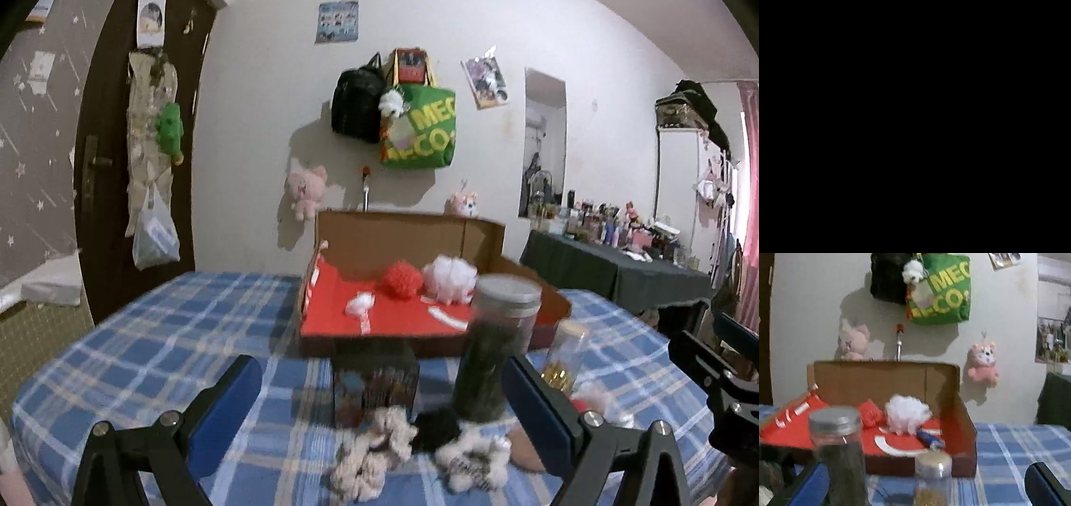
Work out which of the blue plaid tablecloth at 1026,459 and pixel 1043,291 is closer to the camera. the blue plaid tablecloth at 1026,459
Give me the range from the camera to pixel 954,414. 554 mm
What's the z-distance of the tall dark jar at 842,462 from the camera? 231 mm
Depth-wise, which is further back, pixel 761,448 or pixel 997,397? pixel 997,397
From the camera, how far is pixel 844,497? 236 mm
At what distance from the camera does pixel 949,459 appear? 255 mm
How far does the camera sit from pixel 1069,299? 1286 mm
